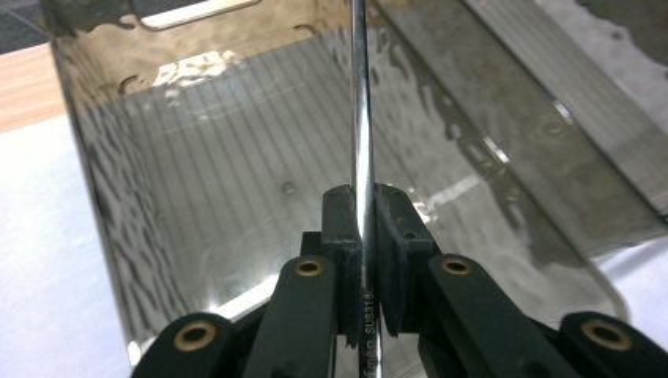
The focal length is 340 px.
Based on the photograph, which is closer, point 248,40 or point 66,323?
point 66,323

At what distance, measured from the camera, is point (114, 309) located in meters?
0.179

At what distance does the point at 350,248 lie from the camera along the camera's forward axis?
0.079 metres

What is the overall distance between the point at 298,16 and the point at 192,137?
0.122 metres

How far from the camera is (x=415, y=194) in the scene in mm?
215

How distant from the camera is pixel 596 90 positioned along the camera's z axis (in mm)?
264

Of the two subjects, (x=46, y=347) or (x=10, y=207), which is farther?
(x=10, y=207)

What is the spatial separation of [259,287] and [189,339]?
0.132 metres

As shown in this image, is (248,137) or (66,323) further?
(248,137)

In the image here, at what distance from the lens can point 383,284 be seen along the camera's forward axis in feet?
0.283

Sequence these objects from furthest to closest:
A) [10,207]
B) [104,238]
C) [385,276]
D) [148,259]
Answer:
[10,207] > [148,259] > [104,238] > [385,276]

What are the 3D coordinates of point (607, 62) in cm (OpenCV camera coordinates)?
(22.2, -10.3, 27.6)

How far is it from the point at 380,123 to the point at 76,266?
200 mm

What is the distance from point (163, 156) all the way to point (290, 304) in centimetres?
18.9

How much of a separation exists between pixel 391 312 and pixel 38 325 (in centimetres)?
19.3

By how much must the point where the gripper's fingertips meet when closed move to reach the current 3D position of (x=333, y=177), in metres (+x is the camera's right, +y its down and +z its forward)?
(-0.010, -0.015, 0.103)

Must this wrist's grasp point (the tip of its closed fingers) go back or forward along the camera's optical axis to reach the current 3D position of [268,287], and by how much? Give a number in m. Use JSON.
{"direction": "forward", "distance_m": 0.073}

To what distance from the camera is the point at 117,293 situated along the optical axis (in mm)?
109

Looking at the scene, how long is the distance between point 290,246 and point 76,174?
0.461ft

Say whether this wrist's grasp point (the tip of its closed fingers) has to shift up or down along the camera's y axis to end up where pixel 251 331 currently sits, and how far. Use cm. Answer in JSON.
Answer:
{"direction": "down", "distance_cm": 1.9}

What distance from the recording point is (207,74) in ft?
0.804

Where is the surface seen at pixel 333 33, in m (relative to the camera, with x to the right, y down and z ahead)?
(-0.001, -0.119, 0.261)

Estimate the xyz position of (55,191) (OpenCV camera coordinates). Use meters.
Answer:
(-0.167, 0.001, 0.203)

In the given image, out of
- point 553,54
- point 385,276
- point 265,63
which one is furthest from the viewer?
point 553,54

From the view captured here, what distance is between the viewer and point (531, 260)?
20.3 cm

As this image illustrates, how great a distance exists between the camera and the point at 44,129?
0.721 ft

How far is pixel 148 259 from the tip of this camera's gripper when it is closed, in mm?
102
